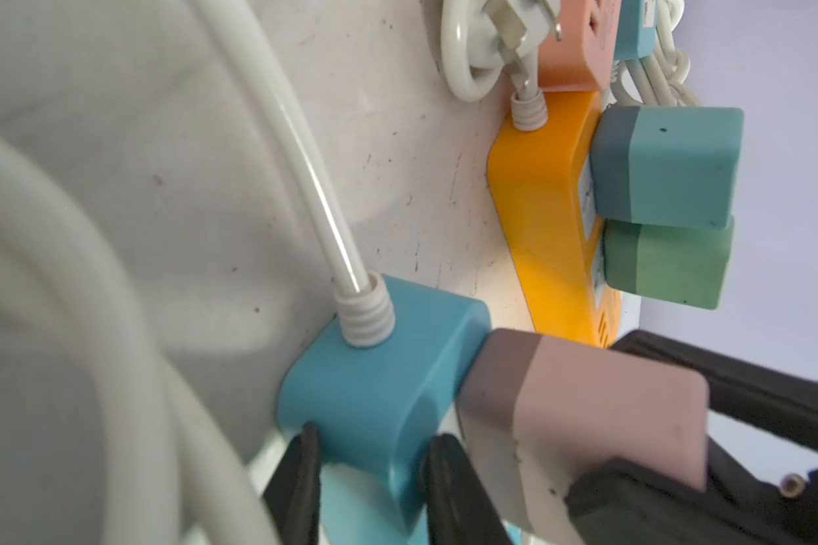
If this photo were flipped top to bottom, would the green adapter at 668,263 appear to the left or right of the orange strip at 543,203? right
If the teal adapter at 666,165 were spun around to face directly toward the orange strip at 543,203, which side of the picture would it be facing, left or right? left
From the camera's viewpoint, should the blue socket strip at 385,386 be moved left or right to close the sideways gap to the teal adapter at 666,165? right
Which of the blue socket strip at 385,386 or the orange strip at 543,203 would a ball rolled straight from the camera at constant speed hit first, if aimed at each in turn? the blue socket strip
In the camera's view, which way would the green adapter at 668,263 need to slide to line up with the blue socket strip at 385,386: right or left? left
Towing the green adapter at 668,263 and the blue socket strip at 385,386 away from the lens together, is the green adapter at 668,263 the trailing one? no
